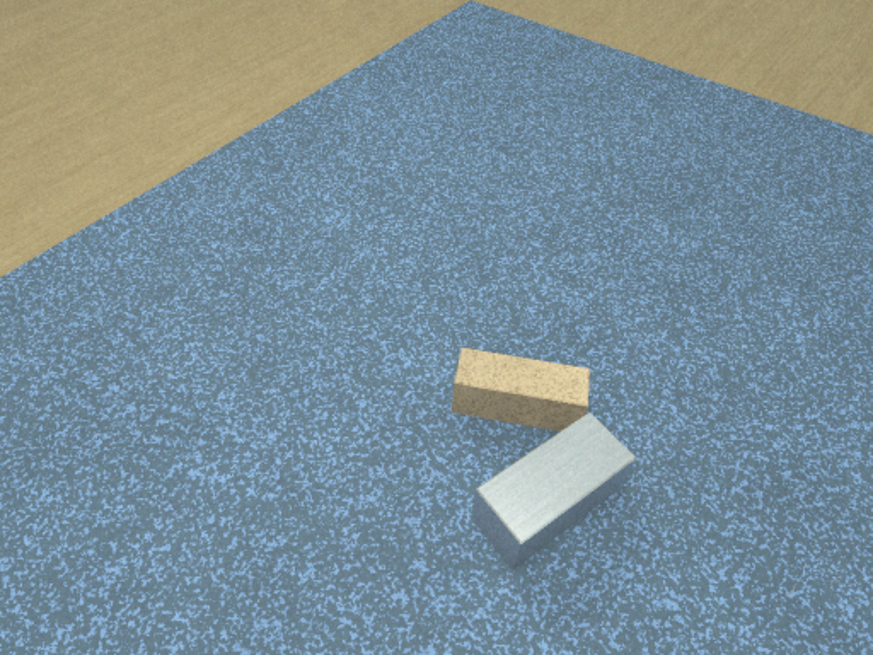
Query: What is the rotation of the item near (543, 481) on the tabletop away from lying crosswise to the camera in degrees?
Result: 36°
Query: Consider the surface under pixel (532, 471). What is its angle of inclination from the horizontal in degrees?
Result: 0°
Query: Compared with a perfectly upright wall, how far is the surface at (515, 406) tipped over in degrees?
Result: 0°
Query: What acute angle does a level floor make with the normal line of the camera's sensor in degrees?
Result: 49°
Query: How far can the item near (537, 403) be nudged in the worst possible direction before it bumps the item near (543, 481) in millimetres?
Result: 6 millimetres
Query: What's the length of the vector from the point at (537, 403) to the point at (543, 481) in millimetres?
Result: 54 millimetres
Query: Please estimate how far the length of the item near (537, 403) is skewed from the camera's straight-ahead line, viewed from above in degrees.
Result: 81°
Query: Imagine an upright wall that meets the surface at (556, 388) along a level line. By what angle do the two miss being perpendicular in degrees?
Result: 0°
